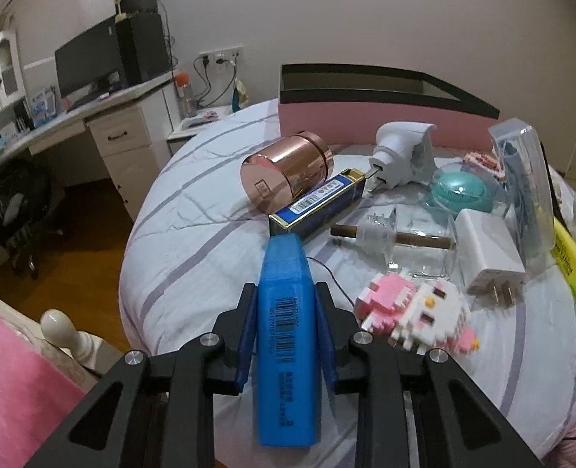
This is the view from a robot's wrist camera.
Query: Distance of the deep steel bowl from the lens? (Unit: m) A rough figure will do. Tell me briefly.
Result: I can't find the deep steel bowl in this picture.
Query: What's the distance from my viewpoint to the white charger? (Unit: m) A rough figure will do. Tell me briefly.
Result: Approximately 0.11 m.
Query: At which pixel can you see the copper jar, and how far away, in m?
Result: (285, 171), 0.15 m
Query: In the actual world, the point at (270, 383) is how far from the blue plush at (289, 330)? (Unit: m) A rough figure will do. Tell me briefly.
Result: I don't see a blue plush.
